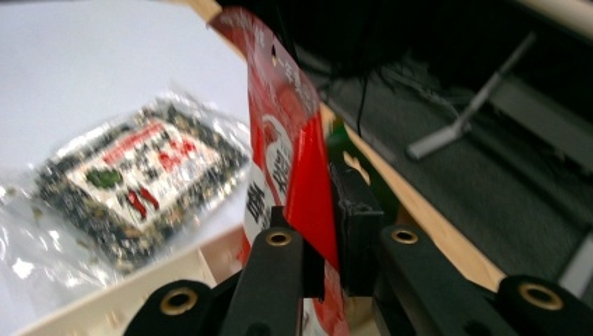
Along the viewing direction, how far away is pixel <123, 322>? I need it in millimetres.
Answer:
242 millimetres
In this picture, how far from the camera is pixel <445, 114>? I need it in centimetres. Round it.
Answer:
174 centimetres
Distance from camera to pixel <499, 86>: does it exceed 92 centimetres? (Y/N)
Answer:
Y
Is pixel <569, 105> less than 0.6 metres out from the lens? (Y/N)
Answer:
N
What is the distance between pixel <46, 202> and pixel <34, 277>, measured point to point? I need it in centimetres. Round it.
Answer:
7 centimetres
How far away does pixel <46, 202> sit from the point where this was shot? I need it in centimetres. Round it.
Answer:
29 centimetres
